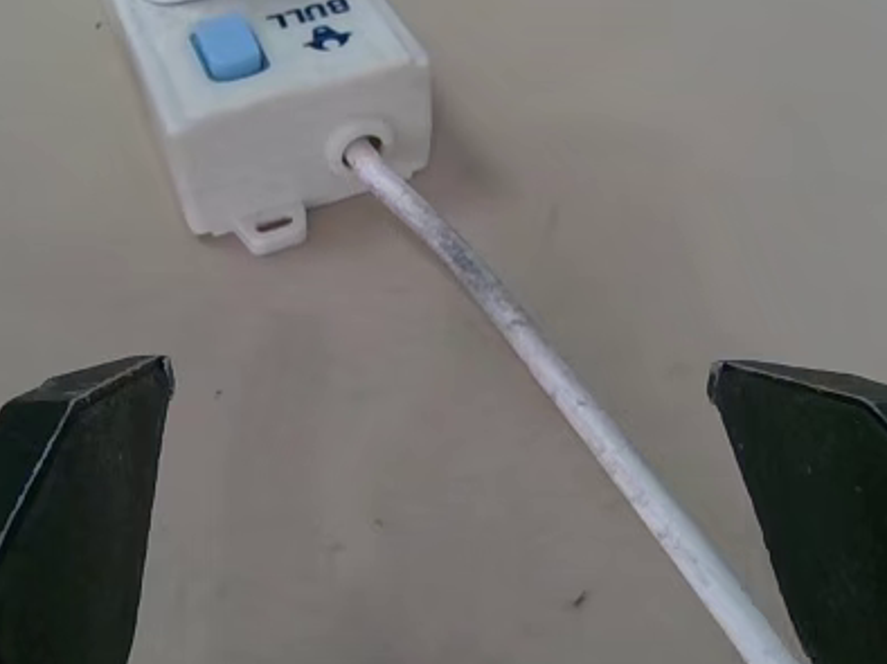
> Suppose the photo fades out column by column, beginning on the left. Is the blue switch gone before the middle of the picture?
yes
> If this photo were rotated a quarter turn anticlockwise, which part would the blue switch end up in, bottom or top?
bottom
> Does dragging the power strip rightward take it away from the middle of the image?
no
